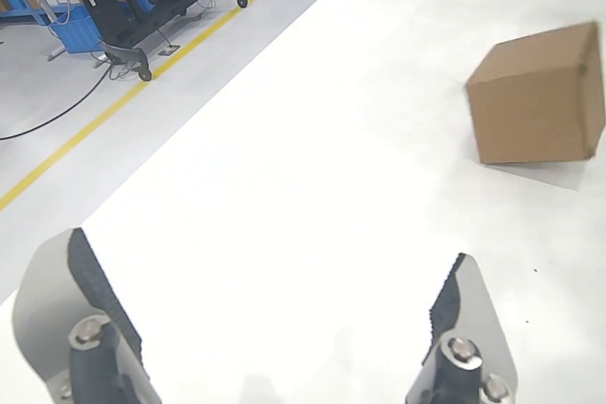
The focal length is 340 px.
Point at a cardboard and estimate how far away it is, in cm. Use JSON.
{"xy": [537, 101], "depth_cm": 25.4}
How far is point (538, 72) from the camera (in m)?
0.241
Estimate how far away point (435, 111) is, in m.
0.376
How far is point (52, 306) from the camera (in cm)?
7.9
